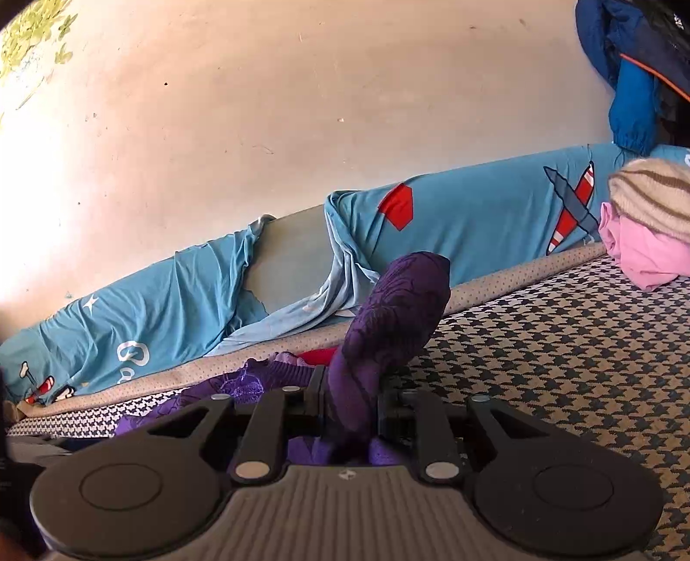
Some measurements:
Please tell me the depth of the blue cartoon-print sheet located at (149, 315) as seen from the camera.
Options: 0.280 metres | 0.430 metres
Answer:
0.430 metres
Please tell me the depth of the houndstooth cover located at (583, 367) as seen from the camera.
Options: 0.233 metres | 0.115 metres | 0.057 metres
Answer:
0.233 metres
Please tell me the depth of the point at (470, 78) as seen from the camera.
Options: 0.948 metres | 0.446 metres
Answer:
0.446 metres
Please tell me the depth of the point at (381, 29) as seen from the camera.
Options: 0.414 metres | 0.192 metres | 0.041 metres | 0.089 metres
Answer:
0.414 metres
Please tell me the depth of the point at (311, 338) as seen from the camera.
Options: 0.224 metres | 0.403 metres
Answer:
0.403 metres
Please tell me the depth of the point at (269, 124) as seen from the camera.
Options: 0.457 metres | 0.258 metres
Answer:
0.457 metres
